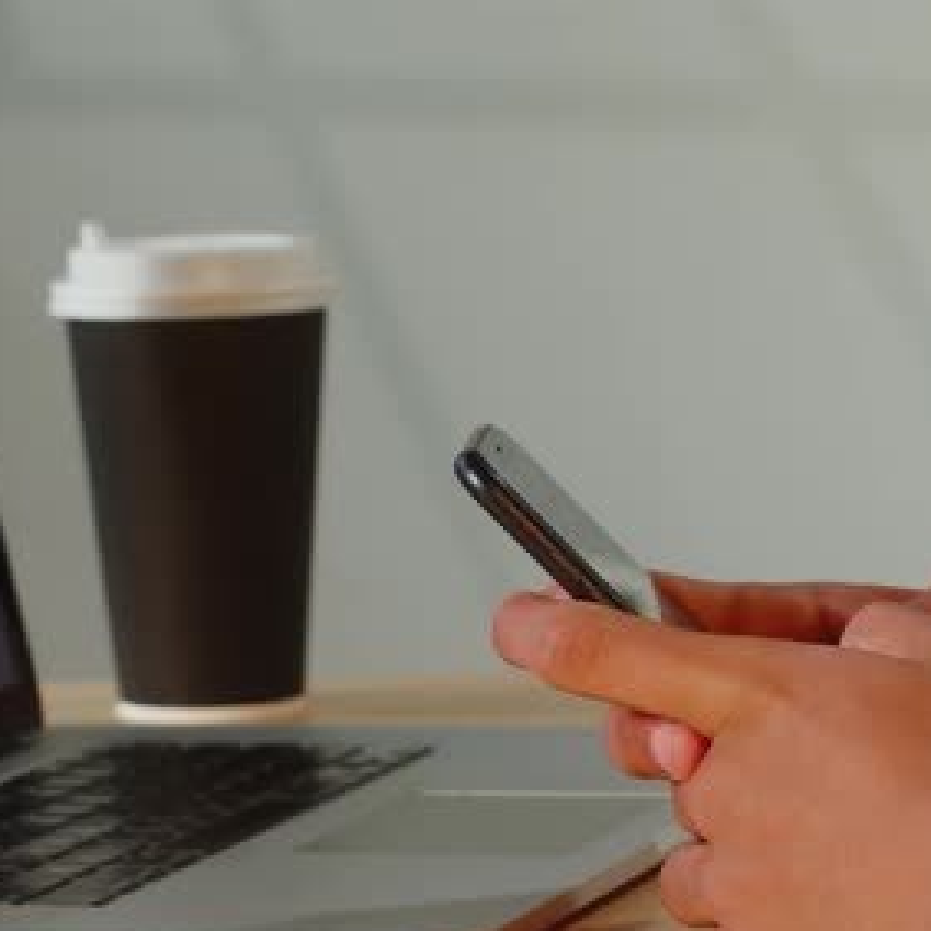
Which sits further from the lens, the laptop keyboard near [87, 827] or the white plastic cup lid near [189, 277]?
white plastic cup lid

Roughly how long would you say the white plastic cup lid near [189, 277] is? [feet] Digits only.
0.3

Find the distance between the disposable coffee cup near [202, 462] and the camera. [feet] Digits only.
5.3

